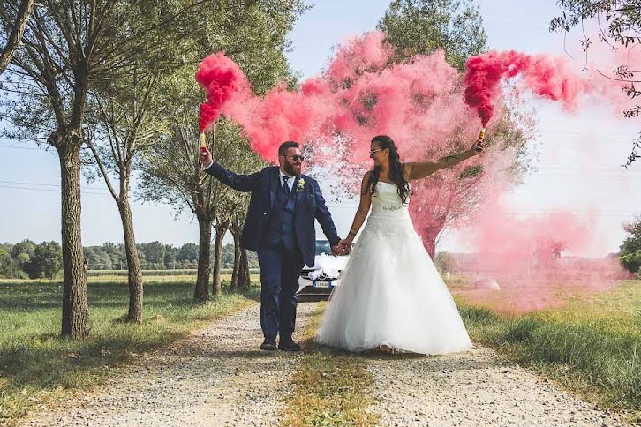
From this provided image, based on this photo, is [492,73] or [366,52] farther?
[366,52]

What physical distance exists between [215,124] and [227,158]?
6.13 ft

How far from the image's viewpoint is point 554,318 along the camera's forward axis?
10.3 meters

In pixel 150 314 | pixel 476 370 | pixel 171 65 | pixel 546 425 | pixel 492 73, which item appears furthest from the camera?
pixel 150 314

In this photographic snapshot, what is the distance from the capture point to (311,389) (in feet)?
17.2

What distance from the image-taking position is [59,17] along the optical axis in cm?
957

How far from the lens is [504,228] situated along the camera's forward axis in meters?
14.3

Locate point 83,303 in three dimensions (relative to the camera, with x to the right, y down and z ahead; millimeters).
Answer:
(-3834, 1454, 9325)

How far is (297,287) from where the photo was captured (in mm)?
7760

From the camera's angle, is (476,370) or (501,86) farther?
(501,86)

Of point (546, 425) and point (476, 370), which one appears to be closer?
point (546, 425)

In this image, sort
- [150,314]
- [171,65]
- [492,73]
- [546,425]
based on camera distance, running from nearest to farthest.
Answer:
[546,425], [492,73], [171,65], [150,314]

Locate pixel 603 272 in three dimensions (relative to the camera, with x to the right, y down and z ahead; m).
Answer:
(7.79, 1.61, 15.13)

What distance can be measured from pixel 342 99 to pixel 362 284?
9.91m

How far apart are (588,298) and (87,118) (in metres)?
14.5

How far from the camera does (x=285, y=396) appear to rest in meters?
5.06

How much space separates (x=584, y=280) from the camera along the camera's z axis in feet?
52.2

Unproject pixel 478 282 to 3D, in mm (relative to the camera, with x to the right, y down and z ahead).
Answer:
(5413, 2378, 19075)

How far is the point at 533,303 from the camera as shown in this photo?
1245 cm

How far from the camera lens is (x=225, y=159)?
62.4 feet

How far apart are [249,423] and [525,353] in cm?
399

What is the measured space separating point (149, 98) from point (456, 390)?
9.99m

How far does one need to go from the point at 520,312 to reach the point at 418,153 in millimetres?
6356
